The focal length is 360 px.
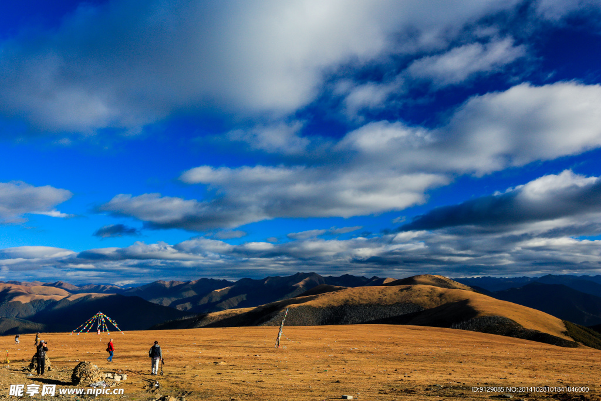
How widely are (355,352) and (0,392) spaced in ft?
116

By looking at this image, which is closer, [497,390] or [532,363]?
[497,390]

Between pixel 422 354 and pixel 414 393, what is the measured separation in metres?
27.2

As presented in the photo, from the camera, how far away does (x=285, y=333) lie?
255 feet

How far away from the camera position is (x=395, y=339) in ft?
222

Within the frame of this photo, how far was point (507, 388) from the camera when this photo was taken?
19812 mm

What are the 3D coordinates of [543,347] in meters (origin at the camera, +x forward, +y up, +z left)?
(63.81, -26.32, -43.64)

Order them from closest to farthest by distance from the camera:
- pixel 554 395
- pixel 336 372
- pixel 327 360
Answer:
pixel 554 395
pixel 336 372
pixel 327 360

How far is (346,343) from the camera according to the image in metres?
58.8

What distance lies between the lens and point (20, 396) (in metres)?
17.6

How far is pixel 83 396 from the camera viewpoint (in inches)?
699

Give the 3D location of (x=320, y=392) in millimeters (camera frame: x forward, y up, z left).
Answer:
(19312, -10419, -1099)

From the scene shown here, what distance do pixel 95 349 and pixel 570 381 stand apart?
159 ft

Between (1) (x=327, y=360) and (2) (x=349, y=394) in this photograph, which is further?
(1) (x=327, y=360)

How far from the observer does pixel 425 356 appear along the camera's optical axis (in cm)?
4050

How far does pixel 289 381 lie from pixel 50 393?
43.1 ft

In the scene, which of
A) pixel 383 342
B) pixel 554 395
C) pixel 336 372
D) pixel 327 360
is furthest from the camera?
pixel 383 342

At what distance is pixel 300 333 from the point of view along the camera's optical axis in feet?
262

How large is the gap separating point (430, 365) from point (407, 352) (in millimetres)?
12966

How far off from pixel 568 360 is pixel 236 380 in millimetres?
41171

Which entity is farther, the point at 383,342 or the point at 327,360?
the point at 383,342

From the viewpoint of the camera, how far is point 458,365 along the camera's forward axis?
107 ft

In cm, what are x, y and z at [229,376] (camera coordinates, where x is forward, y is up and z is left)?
(2447, -1211, 490)
